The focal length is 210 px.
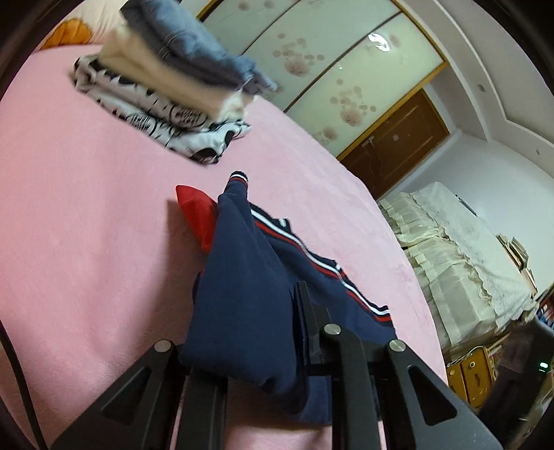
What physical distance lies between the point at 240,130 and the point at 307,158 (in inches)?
15.71

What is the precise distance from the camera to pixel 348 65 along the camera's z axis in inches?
55.80

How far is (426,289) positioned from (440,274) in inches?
5.40

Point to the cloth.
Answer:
(249, 277)

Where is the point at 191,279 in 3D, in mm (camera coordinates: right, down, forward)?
(-63, 35, 151)

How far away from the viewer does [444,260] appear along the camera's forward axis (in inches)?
43.08

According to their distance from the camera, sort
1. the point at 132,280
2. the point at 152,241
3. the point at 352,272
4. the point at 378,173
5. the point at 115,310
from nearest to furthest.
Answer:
the point at 115,310 < the point at 132,280 < the point at 152,241 < the point at 352,272 < the point at 378,173

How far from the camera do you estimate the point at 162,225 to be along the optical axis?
0.531 feet

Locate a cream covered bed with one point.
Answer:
(461,256)

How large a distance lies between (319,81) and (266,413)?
213.8 cm

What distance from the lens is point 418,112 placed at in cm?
195.9

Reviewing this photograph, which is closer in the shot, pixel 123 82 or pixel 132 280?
pixel 132 280

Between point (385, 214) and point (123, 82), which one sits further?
point (385, 214)

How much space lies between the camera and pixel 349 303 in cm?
21.9

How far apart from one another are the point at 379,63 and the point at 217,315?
2.24 metres

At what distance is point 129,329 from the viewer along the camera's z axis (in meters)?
0.10

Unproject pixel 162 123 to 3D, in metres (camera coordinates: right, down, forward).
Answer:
(-0.152, -0.148, 0.231)

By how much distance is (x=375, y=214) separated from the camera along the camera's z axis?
94.6 cm

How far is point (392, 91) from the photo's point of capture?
140.7 cm
